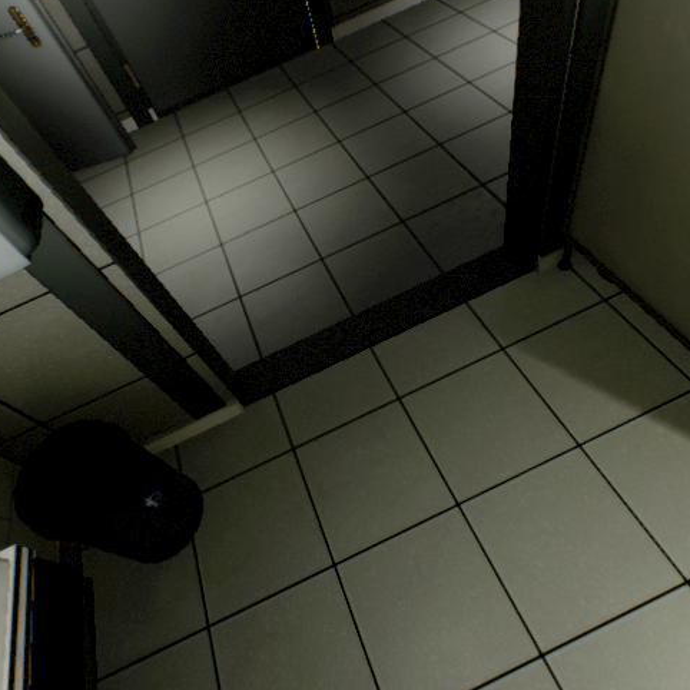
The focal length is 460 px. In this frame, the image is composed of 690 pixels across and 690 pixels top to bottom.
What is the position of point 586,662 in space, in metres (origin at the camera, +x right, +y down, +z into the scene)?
(0.71, 0.94, 1.33)

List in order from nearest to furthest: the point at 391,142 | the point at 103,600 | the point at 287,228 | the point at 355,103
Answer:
the point at 103,600, the point at 287,228, the point at 391,142, the point at 355,103

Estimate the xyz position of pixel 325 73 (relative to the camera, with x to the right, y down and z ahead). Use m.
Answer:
(-0.16, -2.22, 3.82)

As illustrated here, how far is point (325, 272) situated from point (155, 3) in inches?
107

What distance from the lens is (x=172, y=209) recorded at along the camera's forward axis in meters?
3.21

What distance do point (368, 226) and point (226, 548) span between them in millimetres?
1809

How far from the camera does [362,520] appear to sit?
67.3 inches

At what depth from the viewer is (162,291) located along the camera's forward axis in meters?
1.68

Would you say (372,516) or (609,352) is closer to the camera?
(372,516)

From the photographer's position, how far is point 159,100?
3963 mm

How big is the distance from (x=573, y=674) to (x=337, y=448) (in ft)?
3.48

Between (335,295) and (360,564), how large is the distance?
1302 millimetres

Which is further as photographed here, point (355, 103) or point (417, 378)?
point (355, 103)

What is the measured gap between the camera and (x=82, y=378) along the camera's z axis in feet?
5.38

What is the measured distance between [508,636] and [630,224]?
56.9 inches

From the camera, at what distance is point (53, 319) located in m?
1.43

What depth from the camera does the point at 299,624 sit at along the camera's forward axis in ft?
5.10

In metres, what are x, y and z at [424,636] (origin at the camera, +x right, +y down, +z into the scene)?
(0.26, 0.95, 1.46)

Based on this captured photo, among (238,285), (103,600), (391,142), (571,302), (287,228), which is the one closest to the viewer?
(103,600)

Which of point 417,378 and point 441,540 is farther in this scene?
point 417,378

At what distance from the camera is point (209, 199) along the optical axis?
10.4 feet

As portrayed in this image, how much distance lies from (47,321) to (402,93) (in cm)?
293

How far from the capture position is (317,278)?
8.19ft
